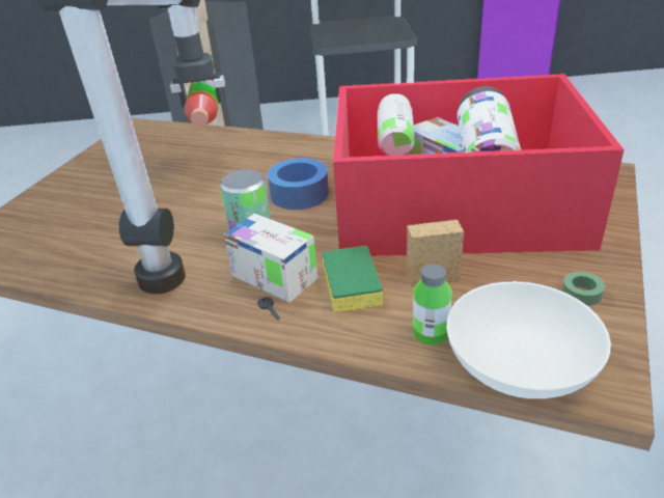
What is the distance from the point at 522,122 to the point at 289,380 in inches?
35.20

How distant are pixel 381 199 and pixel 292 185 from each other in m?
0.226

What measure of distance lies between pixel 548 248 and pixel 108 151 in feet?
2.163

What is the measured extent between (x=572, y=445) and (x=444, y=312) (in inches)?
33.24

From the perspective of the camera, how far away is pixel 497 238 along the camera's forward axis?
927mm

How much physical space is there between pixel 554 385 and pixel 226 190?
0.548 metres

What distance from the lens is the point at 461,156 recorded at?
850 millimetres

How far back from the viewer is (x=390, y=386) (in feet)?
2.504

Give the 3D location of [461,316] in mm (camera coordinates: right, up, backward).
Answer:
(166, -88, -777)

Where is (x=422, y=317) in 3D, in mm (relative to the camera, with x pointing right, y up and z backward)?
(115, -88, -768)

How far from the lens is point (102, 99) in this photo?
733mm

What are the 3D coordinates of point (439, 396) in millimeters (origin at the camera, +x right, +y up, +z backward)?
(132, -182, -743)

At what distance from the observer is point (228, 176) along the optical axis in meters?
0.973

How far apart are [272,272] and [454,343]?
279 mm

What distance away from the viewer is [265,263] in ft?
2.828

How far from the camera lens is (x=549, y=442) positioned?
4.620ft

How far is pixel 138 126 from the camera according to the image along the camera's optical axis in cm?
145.6

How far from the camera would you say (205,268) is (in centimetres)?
95.8
